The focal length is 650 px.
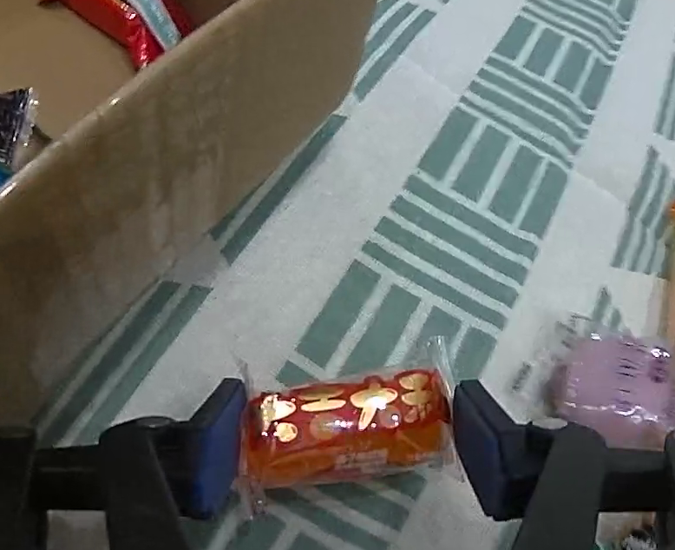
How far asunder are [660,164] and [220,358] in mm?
209

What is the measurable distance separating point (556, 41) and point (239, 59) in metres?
0.213

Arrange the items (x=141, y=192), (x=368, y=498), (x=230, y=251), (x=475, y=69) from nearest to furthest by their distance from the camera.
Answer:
(x=141, y=192)
(x=368, y=498)
(x=230, y=251)
(x=475, y=69)

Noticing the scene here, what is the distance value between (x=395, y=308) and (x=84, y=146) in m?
0.128

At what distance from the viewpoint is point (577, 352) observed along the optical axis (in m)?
0.198

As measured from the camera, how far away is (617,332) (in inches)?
8.78

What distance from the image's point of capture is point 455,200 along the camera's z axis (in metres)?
0.230

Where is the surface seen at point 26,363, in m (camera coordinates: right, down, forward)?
(-0.067, 0.020, 0.126)

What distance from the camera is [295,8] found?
0.129 meters

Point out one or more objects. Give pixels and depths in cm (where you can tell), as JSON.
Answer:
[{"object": "open cardboard box", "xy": [220, 8]}, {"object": "orange-red snack packet", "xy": [350, 416], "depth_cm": 15.6}, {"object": "tablecloth", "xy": [576, 34], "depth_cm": 28.8}]

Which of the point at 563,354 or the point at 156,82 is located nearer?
the point at 156,82

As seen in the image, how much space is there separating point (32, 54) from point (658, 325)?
0.252 metres

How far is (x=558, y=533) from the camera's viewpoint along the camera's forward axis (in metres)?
0.069

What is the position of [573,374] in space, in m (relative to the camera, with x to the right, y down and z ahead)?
(0.073, 0.032, 0.191)

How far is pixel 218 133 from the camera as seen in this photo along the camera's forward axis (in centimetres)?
13.9

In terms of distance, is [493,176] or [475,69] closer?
[493,176]

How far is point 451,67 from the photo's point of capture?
258 mm

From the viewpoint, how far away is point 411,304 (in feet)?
0.684
